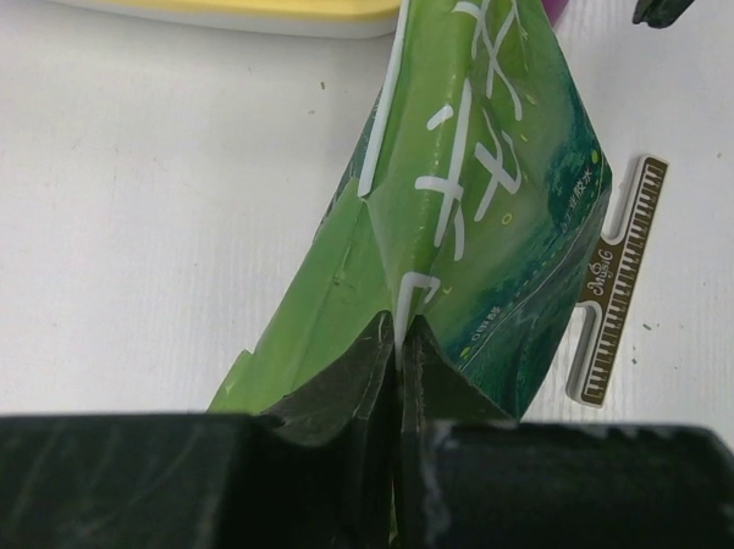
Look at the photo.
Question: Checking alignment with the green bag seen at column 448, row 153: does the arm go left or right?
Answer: Right

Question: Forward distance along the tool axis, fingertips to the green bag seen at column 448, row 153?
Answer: Around 0.019 m

